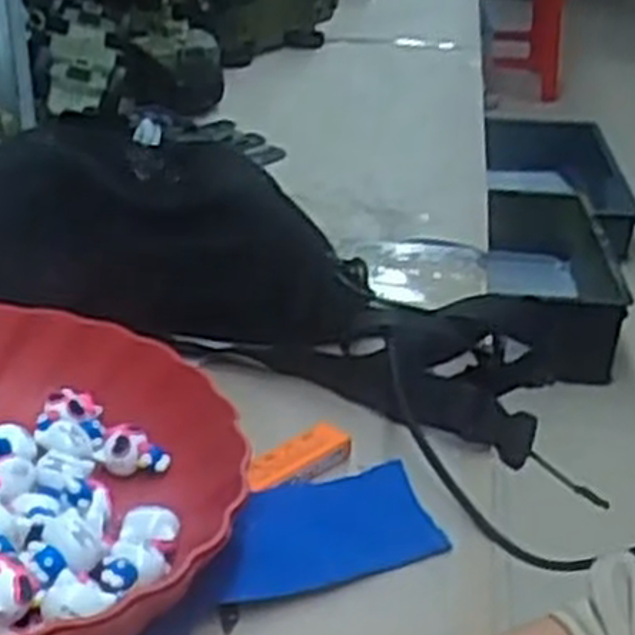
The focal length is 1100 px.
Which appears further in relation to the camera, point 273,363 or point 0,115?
point 0,115

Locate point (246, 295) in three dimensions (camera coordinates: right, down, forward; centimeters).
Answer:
(-4.2, -1.3, 65.8)

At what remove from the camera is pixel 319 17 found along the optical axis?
1359mm

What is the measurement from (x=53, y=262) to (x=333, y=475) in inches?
8.10

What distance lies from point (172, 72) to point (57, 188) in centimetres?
48.0

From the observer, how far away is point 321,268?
2.159 feet

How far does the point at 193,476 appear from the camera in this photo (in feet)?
1.735

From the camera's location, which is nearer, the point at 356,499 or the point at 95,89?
the point at 356,499

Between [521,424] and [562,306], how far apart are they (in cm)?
142.8

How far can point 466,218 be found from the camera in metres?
0.899

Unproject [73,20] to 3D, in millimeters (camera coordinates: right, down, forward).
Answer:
(-236, -285, 1076)

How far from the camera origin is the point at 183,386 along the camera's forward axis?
1.824 ft

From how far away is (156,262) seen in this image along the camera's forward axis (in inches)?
25.20

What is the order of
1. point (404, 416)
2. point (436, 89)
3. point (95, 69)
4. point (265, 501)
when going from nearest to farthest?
point (265, 501) < point (404, 416) < point (95, 69) < point (436, 89)

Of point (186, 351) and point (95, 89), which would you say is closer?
point (186, 351)

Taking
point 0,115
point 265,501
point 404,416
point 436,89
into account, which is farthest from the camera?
point 436,89

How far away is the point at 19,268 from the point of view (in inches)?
24.65

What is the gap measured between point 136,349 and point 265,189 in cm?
14.8

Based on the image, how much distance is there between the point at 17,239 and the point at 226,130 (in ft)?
1.524

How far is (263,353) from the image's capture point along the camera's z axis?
666 mm

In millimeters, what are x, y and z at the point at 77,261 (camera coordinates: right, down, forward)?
(-137, -33, 629)

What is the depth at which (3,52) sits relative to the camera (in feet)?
2.690

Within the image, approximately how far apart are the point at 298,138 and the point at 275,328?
1.376ft
